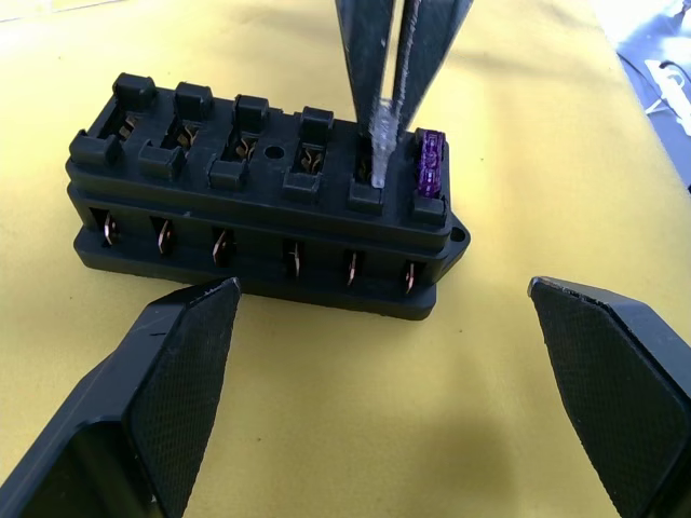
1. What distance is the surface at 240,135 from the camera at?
Around 4.3 in
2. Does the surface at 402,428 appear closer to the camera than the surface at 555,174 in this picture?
Yes
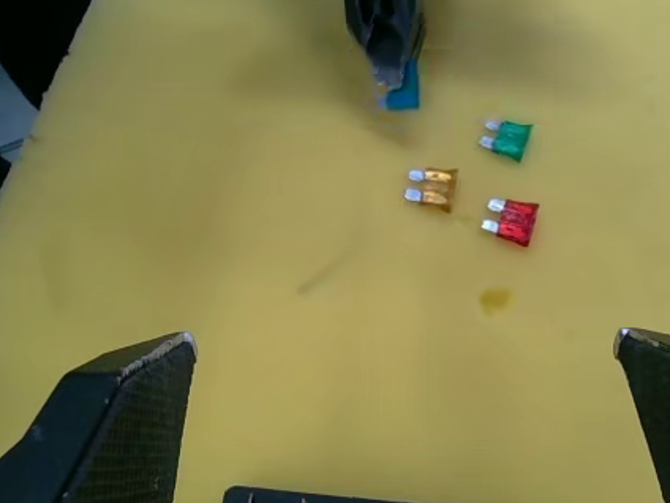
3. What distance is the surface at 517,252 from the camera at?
Around 9.1 in
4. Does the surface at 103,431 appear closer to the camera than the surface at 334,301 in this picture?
Yes
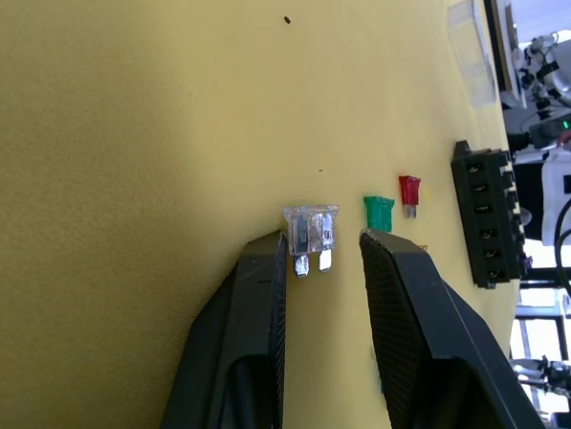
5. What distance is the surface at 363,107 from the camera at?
Around 5.8 in
